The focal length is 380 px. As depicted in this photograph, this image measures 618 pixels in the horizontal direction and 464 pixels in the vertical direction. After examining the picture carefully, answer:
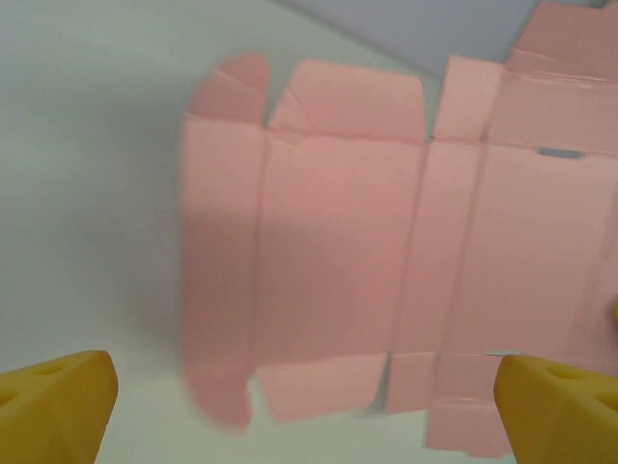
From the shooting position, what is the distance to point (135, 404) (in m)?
0.24

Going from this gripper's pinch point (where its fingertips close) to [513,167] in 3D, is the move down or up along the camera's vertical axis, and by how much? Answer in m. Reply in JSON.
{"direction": "up", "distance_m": 0.075}

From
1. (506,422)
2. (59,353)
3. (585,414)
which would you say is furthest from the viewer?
(59,353)

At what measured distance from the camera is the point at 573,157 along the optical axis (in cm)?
23.6

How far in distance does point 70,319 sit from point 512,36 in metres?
0.90

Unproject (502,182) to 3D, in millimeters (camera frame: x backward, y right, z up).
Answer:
(-237, 124, 31)

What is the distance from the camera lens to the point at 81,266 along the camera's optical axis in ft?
0.83

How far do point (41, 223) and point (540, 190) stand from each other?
1.073 feet

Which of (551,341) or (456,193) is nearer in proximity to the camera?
(456,193)

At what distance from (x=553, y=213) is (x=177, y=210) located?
10.89 inches

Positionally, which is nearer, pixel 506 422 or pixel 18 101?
pixel 506 422

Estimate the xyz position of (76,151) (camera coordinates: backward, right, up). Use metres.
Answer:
(-0.284, -0.173, 0.061)

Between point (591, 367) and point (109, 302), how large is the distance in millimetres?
349

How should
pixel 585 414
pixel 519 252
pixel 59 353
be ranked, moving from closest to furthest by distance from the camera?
1. pixel 585 414
2. pixel 59 353
3. pixel 519 252

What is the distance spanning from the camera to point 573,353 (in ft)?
0.90

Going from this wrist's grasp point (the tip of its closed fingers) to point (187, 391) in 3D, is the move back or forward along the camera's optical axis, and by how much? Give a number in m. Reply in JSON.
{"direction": "forward", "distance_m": 0.162}

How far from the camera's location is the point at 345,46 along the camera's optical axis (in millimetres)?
614

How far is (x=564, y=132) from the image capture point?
0.23 meters

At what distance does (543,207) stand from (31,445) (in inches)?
10.80

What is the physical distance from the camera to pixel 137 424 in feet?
0.76

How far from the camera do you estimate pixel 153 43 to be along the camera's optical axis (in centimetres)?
37.5

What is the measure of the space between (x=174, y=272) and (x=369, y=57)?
53.0cm

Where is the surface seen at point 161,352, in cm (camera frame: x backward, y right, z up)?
(-25.9, -9.9, -8.3)

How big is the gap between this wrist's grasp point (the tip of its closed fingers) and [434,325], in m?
0.19

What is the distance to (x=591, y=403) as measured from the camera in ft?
0.22

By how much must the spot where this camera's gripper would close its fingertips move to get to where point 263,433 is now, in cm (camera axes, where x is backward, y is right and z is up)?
(-18.1, -3.3, -11.2)

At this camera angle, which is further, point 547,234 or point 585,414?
point 547,234
